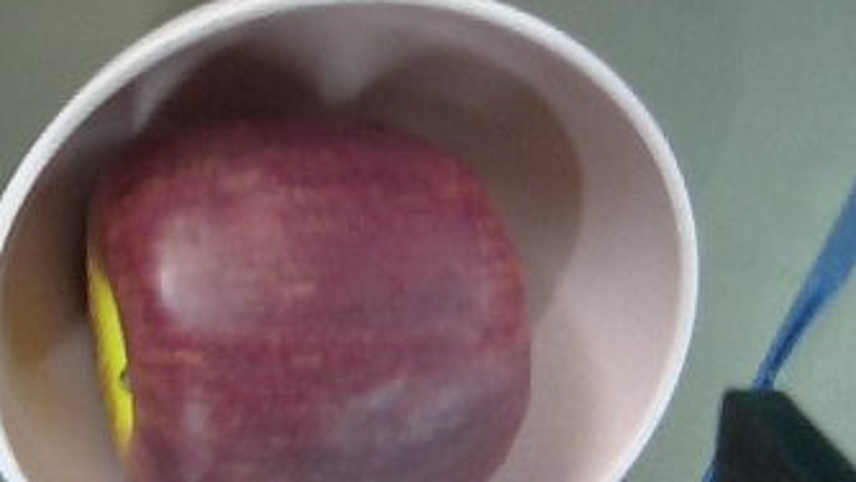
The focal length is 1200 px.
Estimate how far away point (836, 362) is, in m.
0.28
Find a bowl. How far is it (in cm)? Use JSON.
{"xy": [462, 70], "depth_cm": 21.2}
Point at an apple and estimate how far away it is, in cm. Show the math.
Pixel: (308, 301)
Endpoints: (98, 344), (525, 323)
Span in the image = √((525 − 98)² + (344 − 323)²) = 428 px
Actual span ≈ 6.9 cm
Distance from the camera = focal length × actual span ÷ span in the image = 1200 × 6.9 ÷ 428 = 19.3 cm
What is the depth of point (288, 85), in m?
0.21
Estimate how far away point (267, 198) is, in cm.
18.5
